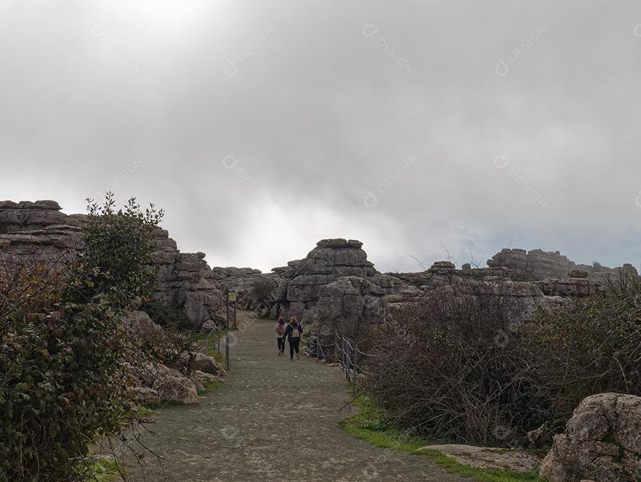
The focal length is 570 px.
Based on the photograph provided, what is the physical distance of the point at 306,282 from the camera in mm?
44041

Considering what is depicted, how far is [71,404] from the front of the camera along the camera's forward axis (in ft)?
16.5

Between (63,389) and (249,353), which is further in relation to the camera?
(249,353)

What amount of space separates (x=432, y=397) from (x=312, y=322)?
23.7 metres

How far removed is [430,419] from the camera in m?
11.2

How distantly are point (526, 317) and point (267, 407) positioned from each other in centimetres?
674

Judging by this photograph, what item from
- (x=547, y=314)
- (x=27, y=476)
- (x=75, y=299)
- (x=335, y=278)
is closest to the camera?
(x=27, y=476)

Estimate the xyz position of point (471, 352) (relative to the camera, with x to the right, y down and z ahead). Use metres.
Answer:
(3.01, 2.23, 11.29)

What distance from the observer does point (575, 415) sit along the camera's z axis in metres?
8.03

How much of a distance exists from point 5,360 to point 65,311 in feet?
2.63

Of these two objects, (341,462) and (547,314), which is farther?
(547,314)

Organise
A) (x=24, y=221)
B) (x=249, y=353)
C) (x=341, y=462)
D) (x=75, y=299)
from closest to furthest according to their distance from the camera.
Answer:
(x=75, y=299)
(x=341, y=462)
(x=249, y=353)
(x=24, y=221)

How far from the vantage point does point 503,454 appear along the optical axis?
30.4ft

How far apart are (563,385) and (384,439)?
3.59 meters

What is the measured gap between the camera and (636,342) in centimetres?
898

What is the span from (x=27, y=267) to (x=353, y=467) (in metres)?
5.87

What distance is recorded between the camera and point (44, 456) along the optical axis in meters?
5.07

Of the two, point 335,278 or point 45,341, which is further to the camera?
point 335,278

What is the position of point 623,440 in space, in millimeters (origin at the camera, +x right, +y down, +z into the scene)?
(4012, 2634, 7460)

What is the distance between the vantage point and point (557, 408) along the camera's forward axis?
9.78 meters

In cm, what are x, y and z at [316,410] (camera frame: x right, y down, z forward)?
(-11, 427, 1424)

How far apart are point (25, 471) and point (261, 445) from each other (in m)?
5.96

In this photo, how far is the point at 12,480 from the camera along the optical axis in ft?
15.8
